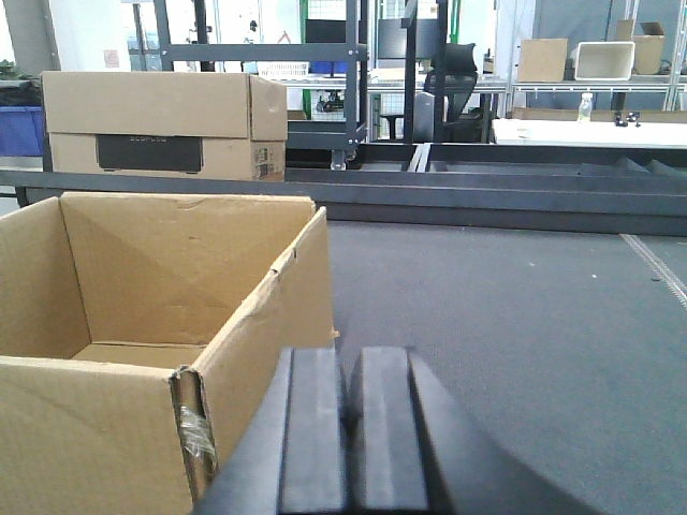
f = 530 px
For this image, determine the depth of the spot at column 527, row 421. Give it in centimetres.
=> around 52.0 centimetres
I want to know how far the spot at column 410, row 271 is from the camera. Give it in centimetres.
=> around 85.0 centimetres
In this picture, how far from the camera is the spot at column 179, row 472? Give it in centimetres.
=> around 29.4 centimetres
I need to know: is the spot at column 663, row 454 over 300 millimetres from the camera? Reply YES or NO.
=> YES
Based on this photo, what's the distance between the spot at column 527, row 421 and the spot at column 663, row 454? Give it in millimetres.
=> around 116 millimetres
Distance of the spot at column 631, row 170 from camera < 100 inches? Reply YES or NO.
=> YES
